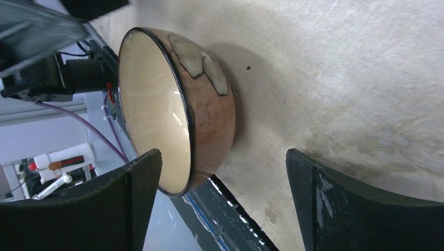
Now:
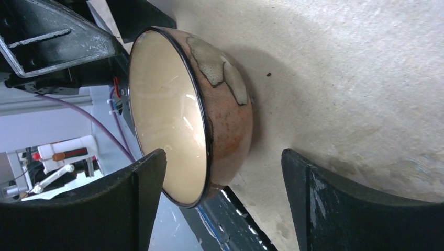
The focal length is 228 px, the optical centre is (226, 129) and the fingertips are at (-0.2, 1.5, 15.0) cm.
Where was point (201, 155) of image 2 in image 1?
[187, 145]
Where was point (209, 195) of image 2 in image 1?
[195, 181]
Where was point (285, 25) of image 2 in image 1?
[259, 20]
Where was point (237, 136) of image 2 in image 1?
[218, 124]
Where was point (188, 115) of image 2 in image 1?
[177, 112]
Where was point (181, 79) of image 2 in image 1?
[167, 77]
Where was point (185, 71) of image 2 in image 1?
[167, 65]
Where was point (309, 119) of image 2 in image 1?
[286, 106]
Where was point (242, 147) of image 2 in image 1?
[225, 135]
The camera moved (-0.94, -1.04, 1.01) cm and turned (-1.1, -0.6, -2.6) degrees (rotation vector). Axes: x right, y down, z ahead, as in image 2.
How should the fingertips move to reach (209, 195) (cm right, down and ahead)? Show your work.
In image 1: (195, 181)
Lens distortion: small
Without the rotation = (195, 181) rotated by (1.1, 0.6, 2.6) degrees = (195, 175)
Parallax in y = 175 - 195 = -20 px
Pixels from centre = 175 - 129 = 46 px
Depth = (focal length * move down - pixels from centre * move ahead) / parallax = (228 * (-1.04) - 46 * 1.01) / (-20) = (-237.12 - 46.46) / (-20) = -283.58 / (-20) = 14.2 cm
Right of the camera = (x - centre x) * depth / focal length = (209 - 226) * 14.2 / 228 = -1.1 cm
Down from the camera = (y - centre y) * depth / focal length = (195 - 129) * 14.2 / 228 = 4.1 cm
Offset = (right, down, depth) - fingertips = (-1.1, 4.1, 14.2) - (-0.2, 1.5, 15.0) = (-0.9, 2.6, -0.8) cm
Would the fingertips close on that exact spot? maybe
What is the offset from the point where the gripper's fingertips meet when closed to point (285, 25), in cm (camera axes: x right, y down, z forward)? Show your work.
In image 1: (259, 20)
Lens distortion: small
Without the rotation = (259, 20) rotated by (1.1, 0.6, 2.6) degrees = (267, 16)
Parallax in x = 267 - 285 = -18 px
Pixels from centre = 267 - 226 = 41 px
Depth = (focal length * move right - pixels from centre * move ahead) / parallax = (228 * (-0.94) - 41 * 1.01) / (-18) = (-214.32 - 41.41) / (-18) = -255.73 / (-18) = 14.2 cm
Right of the camera = (x - centre x) * depth / focal length = (285 - 226) * 14.2 / 228 = 3.7 cm
Down from the camera = (y - centre y) * depth / focal length = (25 - 129) * 14.2 / 228 = -6.5 cm
Offset = (right, down, depth) - fingertips = (3.7, -6.5, 14.2) - (-0.2, 1.5, 15.0) = (3.9, -8.0, -0.8) cm
Would the fingertips close on that exact spot? no
